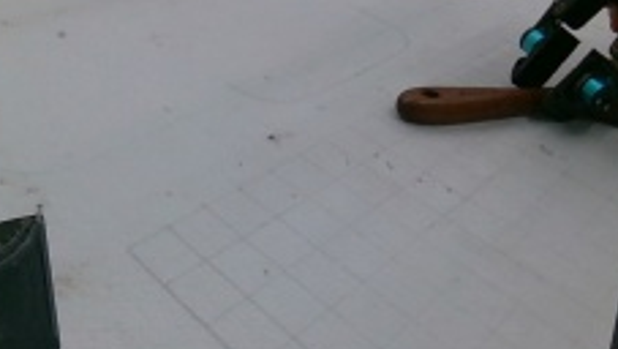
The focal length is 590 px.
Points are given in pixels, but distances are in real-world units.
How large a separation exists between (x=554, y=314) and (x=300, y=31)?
0.817 feet

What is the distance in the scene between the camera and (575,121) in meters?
0.358

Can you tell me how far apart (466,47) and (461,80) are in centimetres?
5.1

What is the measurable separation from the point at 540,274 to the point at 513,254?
0.013 meters

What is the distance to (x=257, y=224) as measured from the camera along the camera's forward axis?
24.8cm

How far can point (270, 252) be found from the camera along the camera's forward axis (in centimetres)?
23.7

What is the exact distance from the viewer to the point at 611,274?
0.258 m

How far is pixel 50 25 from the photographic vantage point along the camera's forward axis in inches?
14.25

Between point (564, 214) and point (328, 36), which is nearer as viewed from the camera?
point (564, 214)

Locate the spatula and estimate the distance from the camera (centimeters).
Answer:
[480, 102], 33.4 centimeters

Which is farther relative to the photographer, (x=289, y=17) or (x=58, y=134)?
(x=289, y=17)

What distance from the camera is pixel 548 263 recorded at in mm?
257

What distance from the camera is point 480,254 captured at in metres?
0.255

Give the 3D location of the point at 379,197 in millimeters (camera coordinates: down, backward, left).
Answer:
(11, -276, -32)

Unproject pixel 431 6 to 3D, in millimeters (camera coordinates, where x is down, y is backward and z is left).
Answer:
(-129, -470, -93)

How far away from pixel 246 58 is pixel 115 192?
144mm

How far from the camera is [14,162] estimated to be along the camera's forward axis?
257 millimetres

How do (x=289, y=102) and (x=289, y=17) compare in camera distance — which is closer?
(x=289, y=102)
